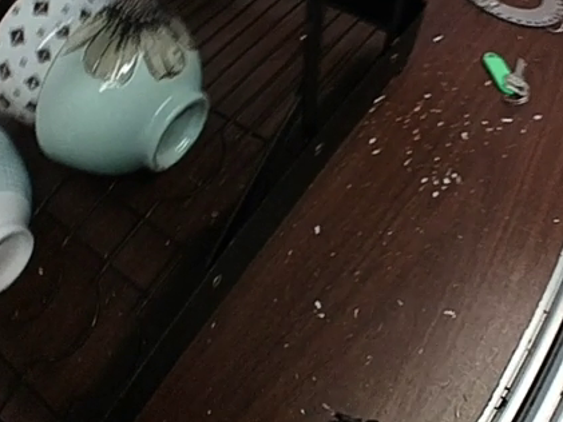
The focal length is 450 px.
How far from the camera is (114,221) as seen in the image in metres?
0.298

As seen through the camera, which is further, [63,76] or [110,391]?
[110,391]

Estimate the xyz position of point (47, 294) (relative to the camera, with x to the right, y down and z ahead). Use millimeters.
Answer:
(-160, 55, 276)

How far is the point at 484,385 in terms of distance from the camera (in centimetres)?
24.5

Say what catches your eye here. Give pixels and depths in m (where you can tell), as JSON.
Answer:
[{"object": "keyring", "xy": [547, 6]}, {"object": "key", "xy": [500, 75], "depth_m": 0.352}]

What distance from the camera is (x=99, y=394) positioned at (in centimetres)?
24.9

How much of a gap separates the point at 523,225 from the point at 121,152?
271 millimetres

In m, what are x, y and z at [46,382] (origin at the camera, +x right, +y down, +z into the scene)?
(-0.154, 0.108, 0.251)

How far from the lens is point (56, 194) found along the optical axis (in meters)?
0.308

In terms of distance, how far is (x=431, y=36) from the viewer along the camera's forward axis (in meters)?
0.375

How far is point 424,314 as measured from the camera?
267 mm

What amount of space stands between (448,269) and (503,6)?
0.308m

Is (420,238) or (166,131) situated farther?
(420,238)

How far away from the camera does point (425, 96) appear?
0.342 m

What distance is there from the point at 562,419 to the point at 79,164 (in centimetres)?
33.7

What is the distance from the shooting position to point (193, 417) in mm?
243

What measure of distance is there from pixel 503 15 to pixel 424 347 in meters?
0.347

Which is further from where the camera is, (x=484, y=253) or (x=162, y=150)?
(x=484, y=253)
